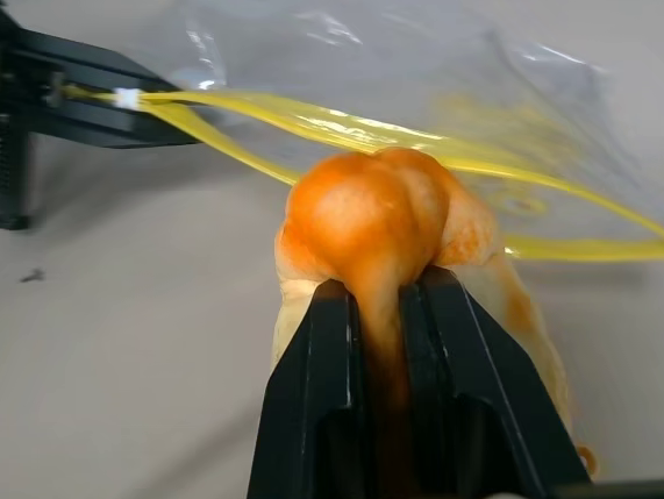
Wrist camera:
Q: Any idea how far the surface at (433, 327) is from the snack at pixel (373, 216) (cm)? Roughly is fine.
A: Around 2 cm.
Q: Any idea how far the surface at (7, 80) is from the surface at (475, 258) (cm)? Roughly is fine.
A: Around 18 cm.
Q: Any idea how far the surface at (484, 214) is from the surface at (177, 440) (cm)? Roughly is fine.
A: Around 10 cm.
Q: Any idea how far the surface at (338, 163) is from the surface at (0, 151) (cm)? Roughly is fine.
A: Around 16 cm.
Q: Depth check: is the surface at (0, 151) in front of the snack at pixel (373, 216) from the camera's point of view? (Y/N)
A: N.
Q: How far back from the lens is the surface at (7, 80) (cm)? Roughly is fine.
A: Around 17 cm.
